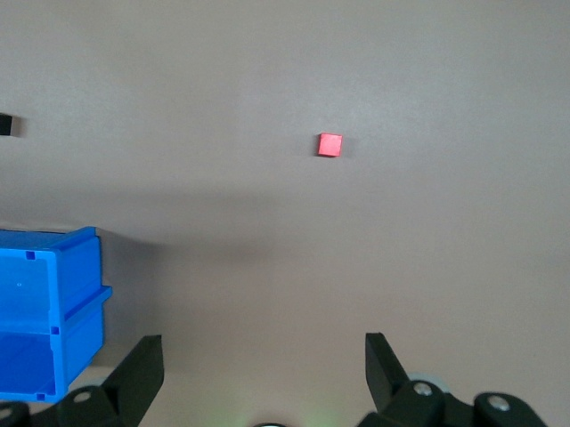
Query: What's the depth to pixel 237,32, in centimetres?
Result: 56.3 cm.
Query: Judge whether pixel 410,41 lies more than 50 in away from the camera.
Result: No.
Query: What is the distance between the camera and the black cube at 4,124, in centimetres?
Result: 58.8 cm.
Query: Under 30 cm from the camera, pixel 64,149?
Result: No.
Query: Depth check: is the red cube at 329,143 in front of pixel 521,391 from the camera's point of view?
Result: Yes.
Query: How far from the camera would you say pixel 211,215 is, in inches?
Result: 24.5 in.
